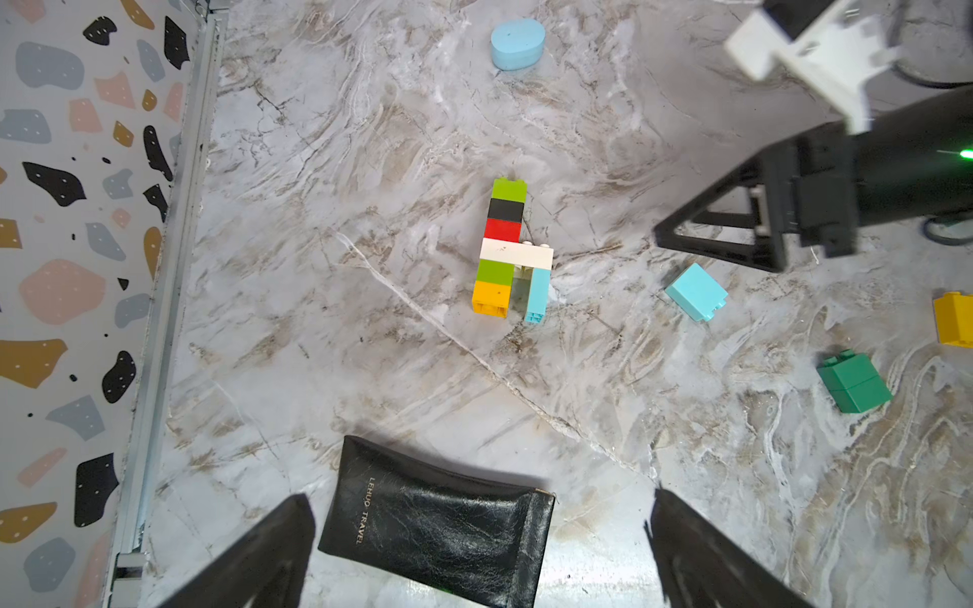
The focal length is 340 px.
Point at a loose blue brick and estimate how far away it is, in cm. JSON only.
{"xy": [696, 291], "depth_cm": 31.2}
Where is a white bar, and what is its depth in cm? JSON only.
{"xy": [515, 254], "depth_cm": 30.9}
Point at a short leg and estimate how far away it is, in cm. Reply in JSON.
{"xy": [537, 295], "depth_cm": 30.0}
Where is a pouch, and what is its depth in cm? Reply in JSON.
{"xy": [436, 531], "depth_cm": 26.8}
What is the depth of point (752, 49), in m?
0.201
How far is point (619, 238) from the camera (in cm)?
34.4
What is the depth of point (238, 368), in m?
0.323
